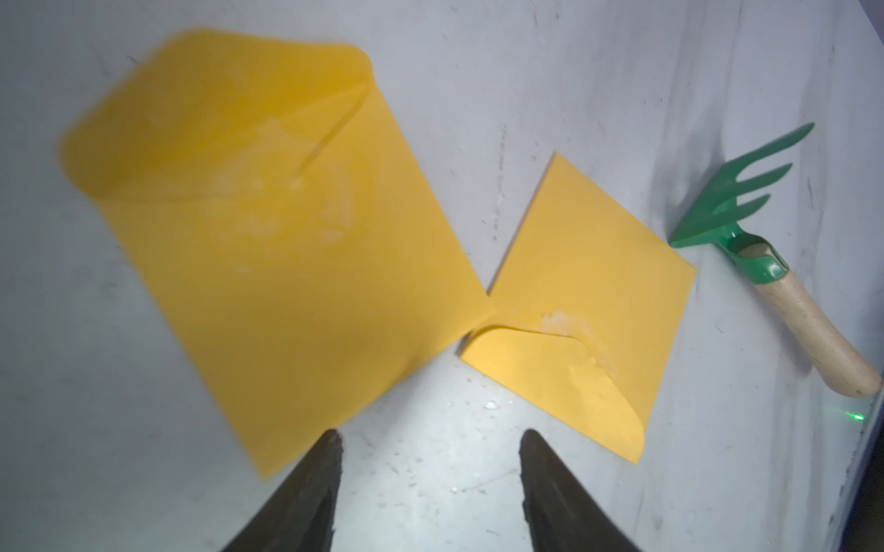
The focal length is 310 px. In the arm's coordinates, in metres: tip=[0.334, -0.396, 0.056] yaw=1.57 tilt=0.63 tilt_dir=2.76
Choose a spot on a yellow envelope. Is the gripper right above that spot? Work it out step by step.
Yellow envelope: pixel (244, 165)
Where the gripper would land: (411, 409)
Gap right in the image ≈ -0.067 m
Gap up in the image ≈ 0.091 m
Image right, in the arm's axes = (cos(yaw), sin(yaw)) = (cos(1.57), sin(1.57)) = (0.001, 1.000)
Image up, in the arm's axes = (-sin(yaw), cos(yaw)) = (-1.000, 0.001)
Move = gap right × image right + gap up × image up = -0.067 × (0.001, 1.000) + 0.091 × (-1.000, 0.001) = (-0.091, -0.067) m
New position = tip + move = (0.334, -0.396) + (-0.091, -0.067) = (0.243, -0.463) m
Distance to move = √((-0.091)² + (-0.067)²) = 0.113 m
Lined up (within 0.02 m)? 0.113 ≥ 0.02, so no
